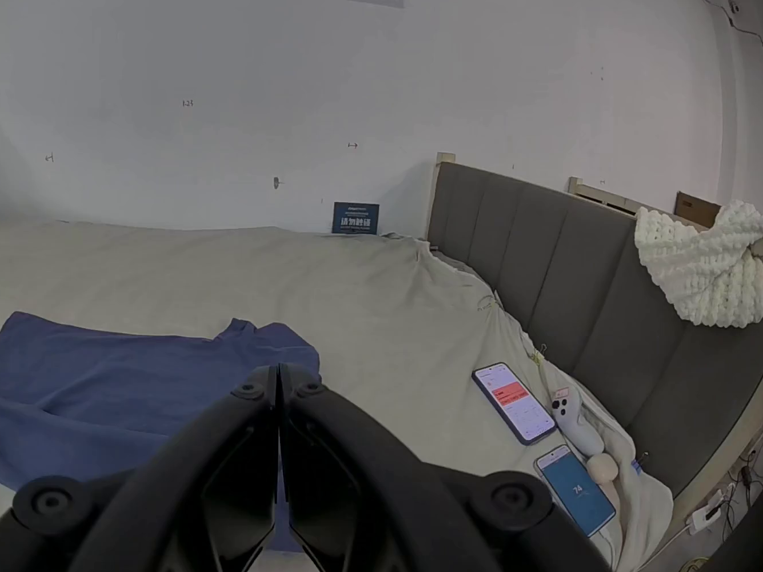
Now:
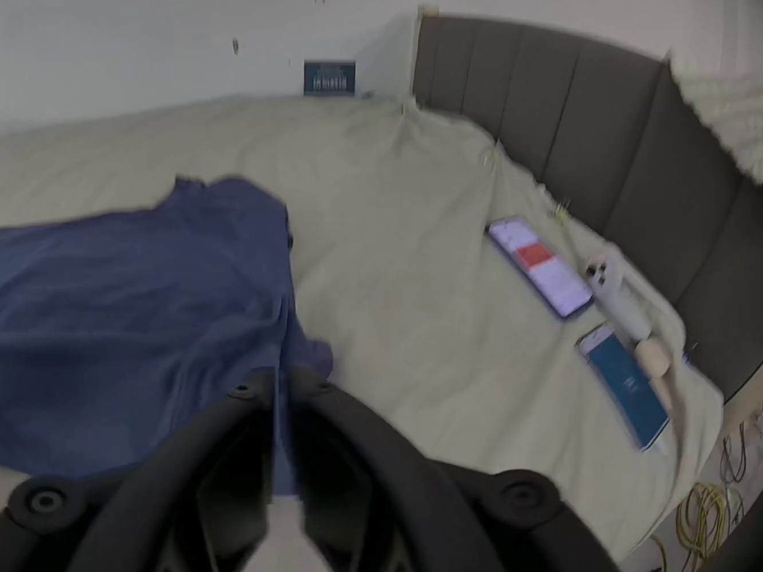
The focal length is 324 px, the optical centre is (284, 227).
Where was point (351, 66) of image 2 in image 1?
[375, 207]
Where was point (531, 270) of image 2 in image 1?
[506, 406]
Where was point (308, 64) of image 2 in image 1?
[338, 204]
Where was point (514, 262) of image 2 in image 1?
[492, 400]
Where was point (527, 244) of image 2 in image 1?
[505, 386]
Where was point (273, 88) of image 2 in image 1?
[305, 224]
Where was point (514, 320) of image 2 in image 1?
[484, 445]
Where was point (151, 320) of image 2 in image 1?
hidden
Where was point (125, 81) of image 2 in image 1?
[174, 198]
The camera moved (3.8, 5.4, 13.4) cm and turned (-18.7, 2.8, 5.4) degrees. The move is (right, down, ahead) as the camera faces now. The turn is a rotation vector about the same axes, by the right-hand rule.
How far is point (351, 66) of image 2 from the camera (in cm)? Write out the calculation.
Same point in image 1: (375, 207)
Lens distortion: too large to triangulate
Depth by eye ≈ 100.6 cm
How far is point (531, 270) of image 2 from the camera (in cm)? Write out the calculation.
Same point in image 1: (506, 406)
Lens distortion: too large to triangulate
Depth by eye ≈ 31.6 cm
